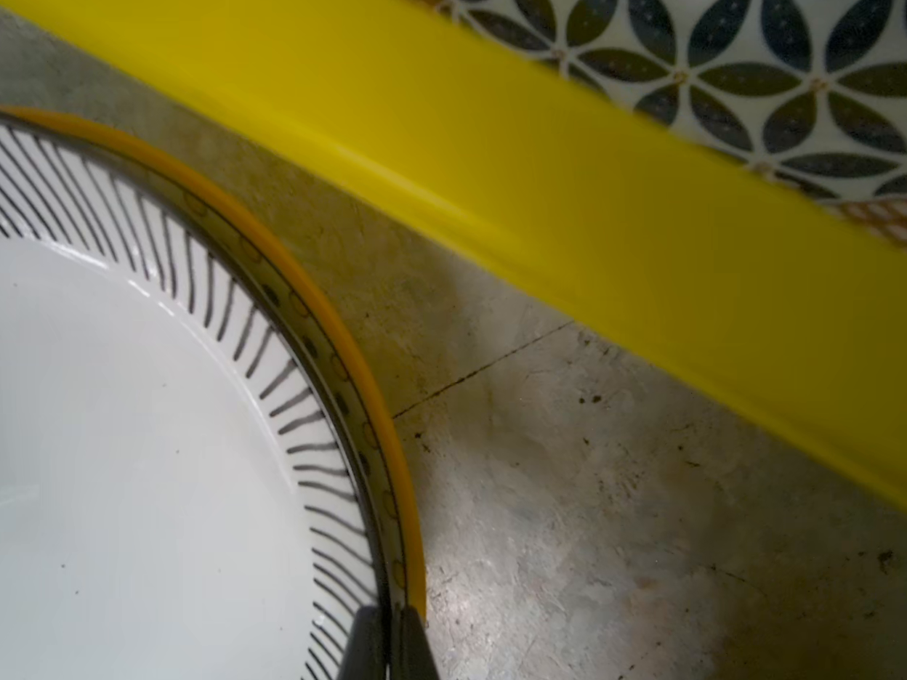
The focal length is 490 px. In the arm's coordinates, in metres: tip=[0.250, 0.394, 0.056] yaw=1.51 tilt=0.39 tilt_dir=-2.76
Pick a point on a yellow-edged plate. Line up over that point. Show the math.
Yellow-edged plate: pixel (347, 359)
Where the gripper would land: (408, 519)
Offset right in the image ≈ -0.008 m
Offset up in the image ≈ 0.049 m
Image right, in the arm's axes = (cos(yaw), sin(yaw)) = (cos(1.51), sin(1.51)) = (0.061, 0.998)
Image up, in the arm's axes = (-sin(yaw), cos(yaw)) = (-0.998, 0.061)
Move = offset right · image right + offset up · image up = -0.008 · (0.061, 0.998) + 0.049 · (-0.998, 0.061) = (-0.049, -0.005) m
Target = tip + move = (0.250, 0.394) + (-0.049, -0.005) = (0.201, 0.389) m
Distance to move = √((-0.049)² + (-0.005)²) = 0.049 m
Lined up to begin with (within 0.02 m)? 0.049 ≥ 0.02, so no
